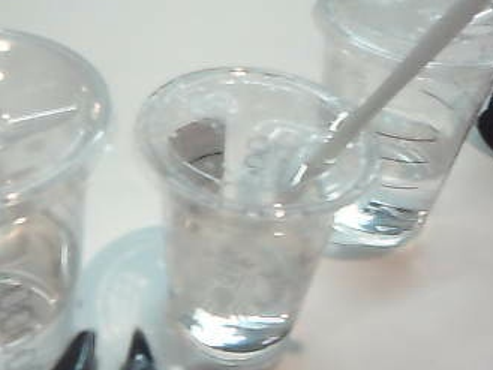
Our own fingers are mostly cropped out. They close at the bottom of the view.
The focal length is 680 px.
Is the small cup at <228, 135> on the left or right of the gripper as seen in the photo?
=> right
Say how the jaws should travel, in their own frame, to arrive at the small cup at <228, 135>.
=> 0.027 m to the right; 0.068 m down; 0.160 m forward
